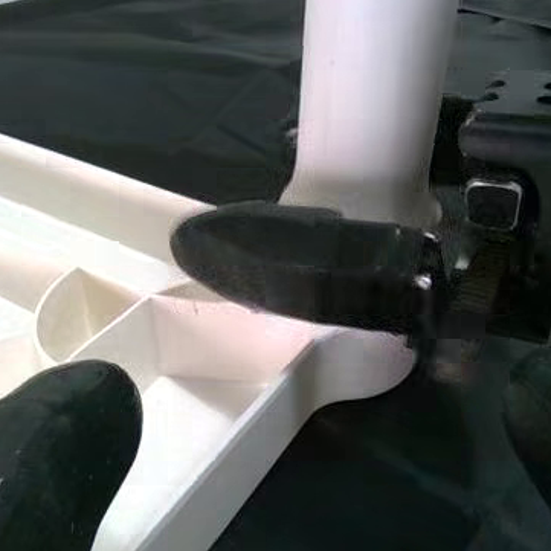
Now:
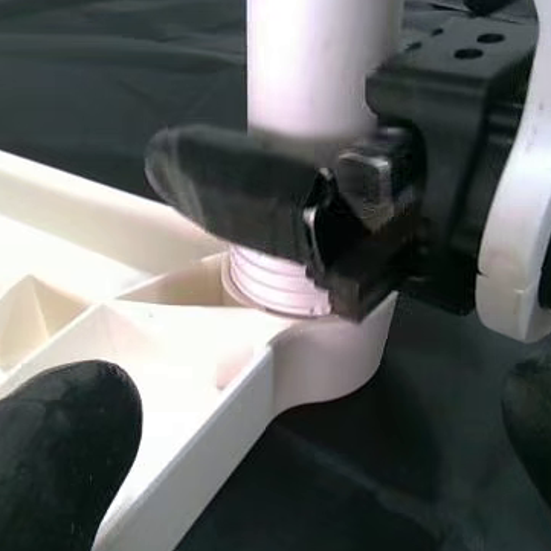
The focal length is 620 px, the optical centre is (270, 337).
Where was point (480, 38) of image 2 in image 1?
moved
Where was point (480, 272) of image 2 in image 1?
moved
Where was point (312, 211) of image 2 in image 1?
moved
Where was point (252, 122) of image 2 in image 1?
moved
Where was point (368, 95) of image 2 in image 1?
moved
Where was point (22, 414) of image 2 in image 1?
on the gripper
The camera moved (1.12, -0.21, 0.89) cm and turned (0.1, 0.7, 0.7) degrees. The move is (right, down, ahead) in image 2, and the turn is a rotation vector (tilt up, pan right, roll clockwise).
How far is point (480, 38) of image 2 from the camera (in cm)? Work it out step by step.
Same point in image 1: it moved, so can't triangulate
Estimated depth ≈ 12.6 cm
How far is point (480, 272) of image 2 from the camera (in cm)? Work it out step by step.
Same point in image 1: it moved, so can't triangulate
Estimated depth ≈ 12.3 cm
